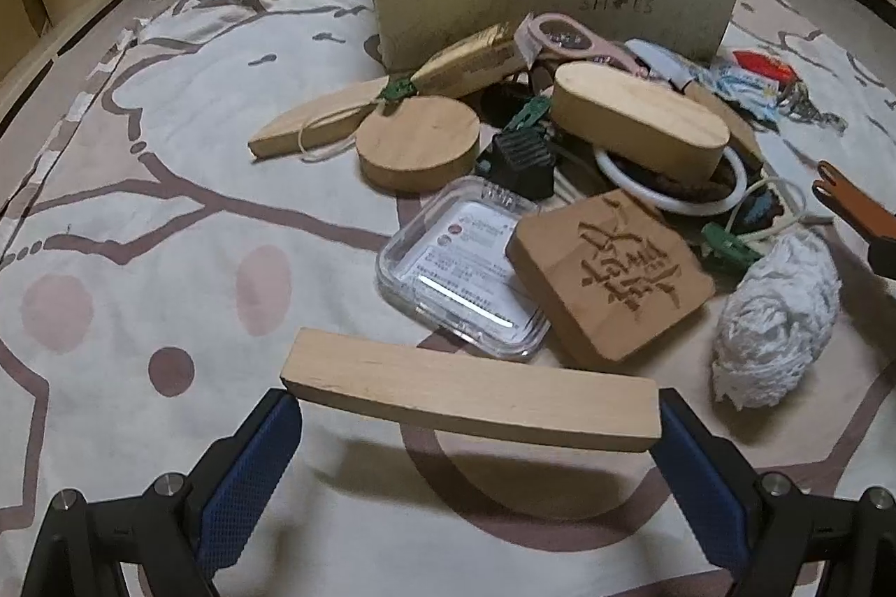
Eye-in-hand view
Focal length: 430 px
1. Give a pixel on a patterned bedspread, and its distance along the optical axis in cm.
column 123, row 285, 16.7 centimetres
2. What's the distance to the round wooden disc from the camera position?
Approx. 21.1 centimetres.
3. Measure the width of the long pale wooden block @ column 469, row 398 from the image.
Approx. 1.9 centimetres.
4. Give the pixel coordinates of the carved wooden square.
column 612, row 278
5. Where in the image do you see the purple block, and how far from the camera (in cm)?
No purple block in view.
